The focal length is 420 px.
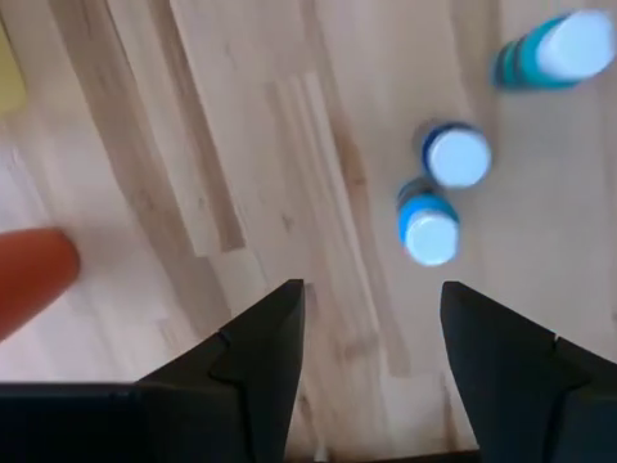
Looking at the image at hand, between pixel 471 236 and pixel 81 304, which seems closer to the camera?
pixel 471 236

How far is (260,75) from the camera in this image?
11.64 inches

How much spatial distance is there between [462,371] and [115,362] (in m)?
0.376

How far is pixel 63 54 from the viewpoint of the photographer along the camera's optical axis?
12.50 inches

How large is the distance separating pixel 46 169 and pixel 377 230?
0.268 m

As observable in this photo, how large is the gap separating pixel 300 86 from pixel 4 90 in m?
0.210

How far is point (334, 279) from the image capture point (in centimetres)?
32.9

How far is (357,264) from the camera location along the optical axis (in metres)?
0.322

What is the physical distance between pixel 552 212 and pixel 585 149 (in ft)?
0.155

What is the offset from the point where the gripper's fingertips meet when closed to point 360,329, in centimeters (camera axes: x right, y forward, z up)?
(2.5, 22.9, -6.0)

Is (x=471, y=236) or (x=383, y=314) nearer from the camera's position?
(x=471, y=236)

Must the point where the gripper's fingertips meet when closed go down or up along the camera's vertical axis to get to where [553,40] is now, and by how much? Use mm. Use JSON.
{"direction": "up", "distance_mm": 104}

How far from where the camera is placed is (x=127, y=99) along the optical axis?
318 mm

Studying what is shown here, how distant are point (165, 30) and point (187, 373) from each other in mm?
298

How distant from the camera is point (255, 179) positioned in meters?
0.317

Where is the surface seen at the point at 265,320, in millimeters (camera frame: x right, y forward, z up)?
(-8, 81, -17)

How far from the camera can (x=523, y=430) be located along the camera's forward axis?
0.067 metres

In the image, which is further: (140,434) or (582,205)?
(582,205)

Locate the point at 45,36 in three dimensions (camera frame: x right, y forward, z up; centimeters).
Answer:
(-19.1, 31.6, 14.2)

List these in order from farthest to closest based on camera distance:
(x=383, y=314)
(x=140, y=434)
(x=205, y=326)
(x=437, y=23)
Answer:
1. (x=205, y=326)
2. (x=383, y=314)
3. (x=437, y=23)
4. (x=140, y=434)

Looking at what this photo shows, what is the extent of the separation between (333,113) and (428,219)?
0.125m

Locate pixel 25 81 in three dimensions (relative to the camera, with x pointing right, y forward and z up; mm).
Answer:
(-213, 328, 113)

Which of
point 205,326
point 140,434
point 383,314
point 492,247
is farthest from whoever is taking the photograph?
point 205,326

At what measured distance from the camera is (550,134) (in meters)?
0.271

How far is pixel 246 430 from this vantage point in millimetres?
62

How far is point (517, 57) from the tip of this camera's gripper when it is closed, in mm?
180

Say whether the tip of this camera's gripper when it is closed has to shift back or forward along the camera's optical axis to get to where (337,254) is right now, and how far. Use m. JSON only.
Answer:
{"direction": "forward", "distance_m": 0.214}
